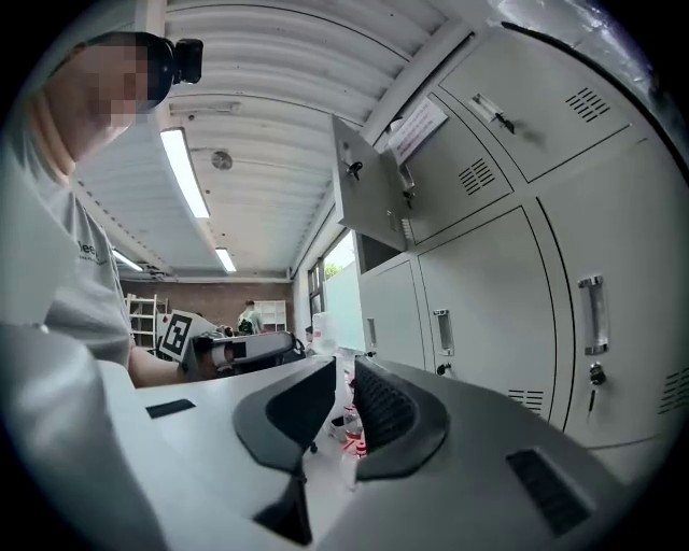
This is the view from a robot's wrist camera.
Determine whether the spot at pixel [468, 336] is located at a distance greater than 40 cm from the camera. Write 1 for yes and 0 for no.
0

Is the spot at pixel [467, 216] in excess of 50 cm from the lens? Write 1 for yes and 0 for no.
0

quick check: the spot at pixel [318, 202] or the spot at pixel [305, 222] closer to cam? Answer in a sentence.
In this photo, of the spot at pixel [318, 202] and the spot at pixel [305, 222], the one closer to the camera is the spot at pixel [318, 202].

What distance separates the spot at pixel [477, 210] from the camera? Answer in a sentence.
From where the picture was taken, the spot at pixel [477, 210] is about 26 cm away.

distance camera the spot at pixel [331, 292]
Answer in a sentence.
The camera sees the spot at pixel [331, 292] at a depth of 306 cm.

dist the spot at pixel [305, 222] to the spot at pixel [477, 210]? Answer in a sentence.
Taking depth into account, the spot at pixel [305, 222] and the spot at pixel [477, 210] are 281 cm apart.

